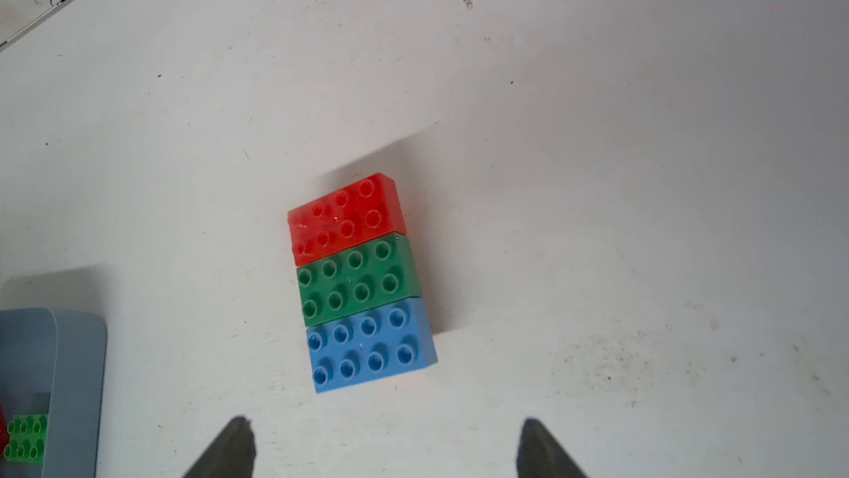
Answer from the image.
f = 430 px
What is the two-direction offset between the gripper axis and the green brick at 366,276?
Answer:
To line the gripper up with the green brick at 366,276 in its own frame, it should move 6 millimetres left and 46 millimetres down.
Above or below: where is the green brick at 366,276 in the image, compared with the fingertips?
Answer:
In the image, the green brick at 366,276 is above the fingertips.
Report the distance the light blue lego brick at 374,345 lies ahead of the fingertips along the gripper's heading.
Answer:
The light blue lego brick at 374,345 is 98 millimetres ahead.
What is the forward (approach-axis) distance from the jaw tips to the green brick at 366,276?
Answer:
120 millimetres or so.
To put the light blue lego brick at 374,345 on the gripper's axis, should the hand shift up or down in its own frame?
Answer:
To aim directly at the light blue lego brick at 374,345, the end effector must shift, in its own frame, down.
